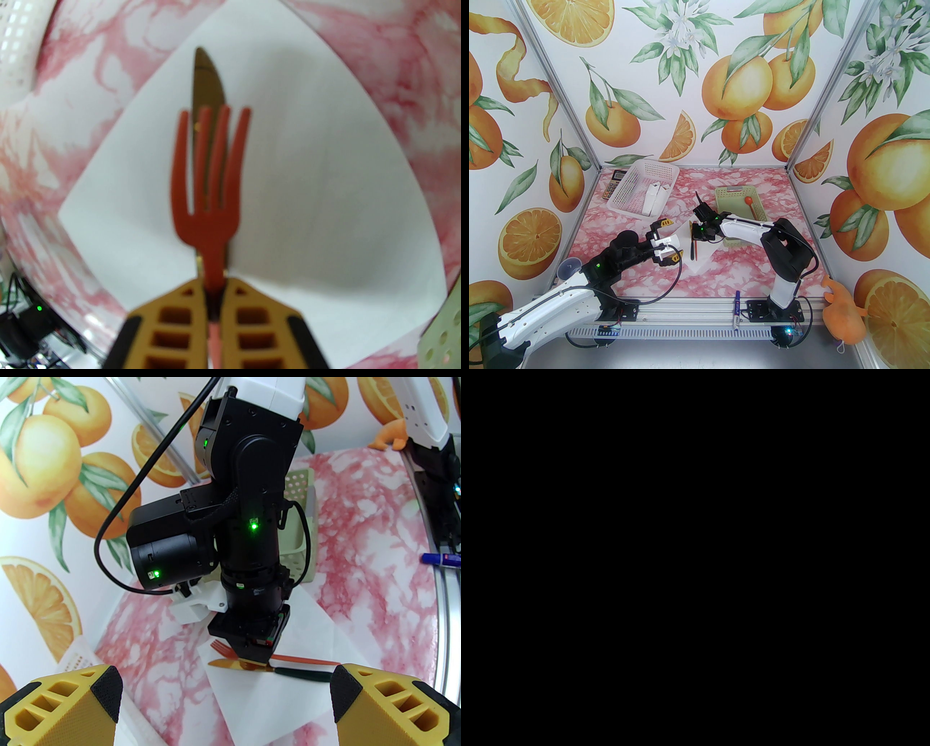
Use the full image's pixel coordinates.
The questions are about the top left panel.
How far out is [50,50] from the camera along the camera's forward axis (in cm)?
13.5

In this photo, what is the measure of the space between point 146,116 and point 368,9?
0.113 metres

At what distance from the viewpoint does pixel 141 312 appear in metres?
0.062

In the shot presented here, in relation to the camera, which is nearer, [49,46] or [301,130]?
[301,130]

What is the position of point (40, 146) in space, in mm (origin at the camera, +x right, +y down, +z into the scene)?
(-151, -24, 161)

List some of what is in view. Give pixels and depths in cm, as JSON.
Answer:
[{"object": "fork", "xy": [210, 179], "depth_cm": 7.9}, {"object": "knife", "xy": [207, 79], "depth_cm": 9.2}]

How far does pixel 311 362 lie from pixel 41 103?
0.227 meters

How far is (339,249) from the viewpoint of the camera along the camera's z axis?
0.282 feet

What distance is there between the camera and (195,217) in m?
0.078

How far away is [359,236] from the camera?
82mm

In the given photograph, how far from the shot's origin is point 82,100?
0.127 meters

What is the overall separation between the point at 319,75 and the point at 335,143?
1.01 inches

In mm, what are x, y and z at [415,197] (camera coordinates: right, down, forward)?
(80, 9, 69)

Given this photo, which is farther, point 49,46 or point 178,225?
point 49,46

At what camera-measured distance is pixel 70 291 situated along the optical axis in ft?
0.663

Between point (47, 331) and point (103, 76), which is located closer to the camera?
point (103, 76)

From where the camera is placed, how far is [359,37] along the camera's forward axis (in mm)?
66

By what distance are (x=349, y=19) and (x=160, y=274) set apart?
6.19 inches
